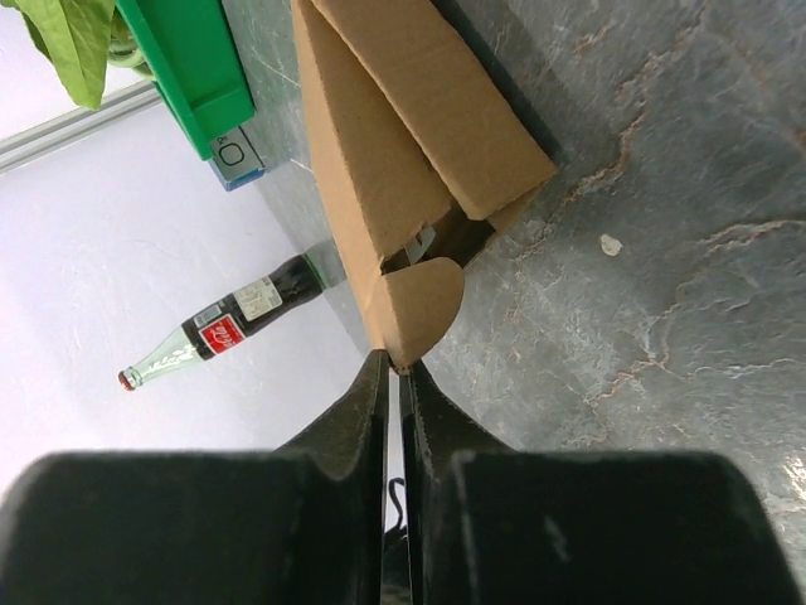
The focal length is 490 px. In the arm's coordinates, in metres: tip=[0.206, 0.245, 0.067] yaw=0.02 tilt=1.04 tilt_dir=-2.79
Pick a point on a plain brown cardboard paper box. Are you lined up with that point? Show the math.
Plain brown cardboard paper box: at (418, 144)
Going straight down, the gripper lands at: (541, 272)
Gap right in the image: about -0.031 m
Gap up in the image: about 0.050 m
Image right, in the arm's axes = (cos(yaw), sin(yaw)) = (cos(0.02), sin(0.02)) = (1.000, 0.020)
Image up, in the arm's axes = (-sin(yaw), cos(yaw)) = (-0.020, 1.000)
Move = gap right * image right + gap up * image up = -0.031 * (1.000, 0.020) + 0.050 * (-0.020, 1.000) = (-0.032, 0.049) m
Target = tip + move = (0.206, 0.245) + (-0.032, 0.049) = (0.174, 0.294) m
Distance to move = sqrt((-0.032)^2 + 0.049^2) = 0.059 m
Lined up (within 0.02 m)? 0.059 >= 0.02, so no
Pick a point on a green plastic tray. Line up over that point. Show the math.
Green plastic tray: at (183, 37)
Going straight down, the gripper lands at: (541, 272)
Gap right in the image: about -0.290 m
Gap up in the image: about -0.087 m (measured parallel to the ground, though from here the point appears above the landing spot)
Image right, in the arm's axes = (cos(yaw), sin(yaw)) = (cos(0.02), sin(0.02)) = (1.000, 0.020)
Image up, in the arm's axes = (-sin(yaw), cos(yaw)) = (-0.020, 1.000)
Move = gap right * image right + gap up * image up = -0.290 * (1.000, 0.020) + (-0.087) * (-0.020, 1.000) = (-0.288, -0.093) m
Target = tip + move = (0.206, 0.245) + (-0.288, -0.093) = (-0.082, 0.152) m
Distance to move = sqrt((-0.288)^2 + (-0.093)^2) = 0.303 m
Lined up to begin with (within 0.02 m)? 0.303 >= 0.02, so no
